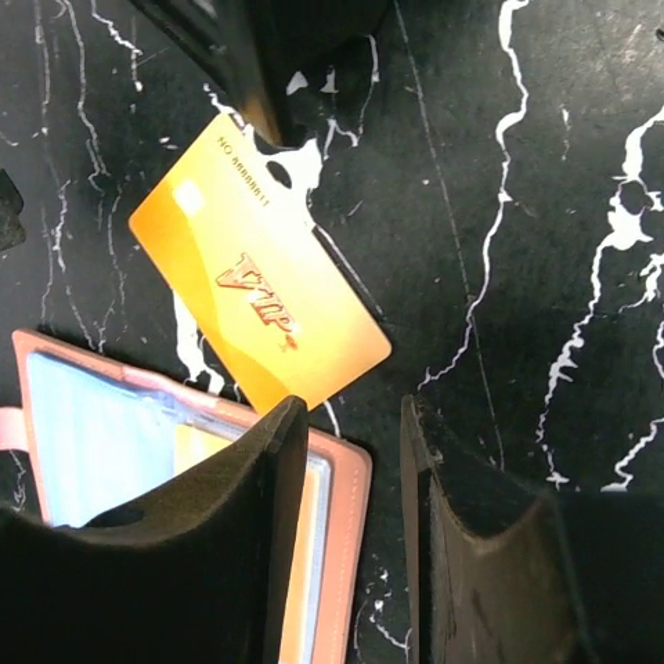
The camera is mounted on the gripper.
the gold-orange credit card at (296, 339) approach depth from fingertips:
1.4 inches
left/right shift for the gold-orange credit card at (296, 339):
0.7 inches to the left
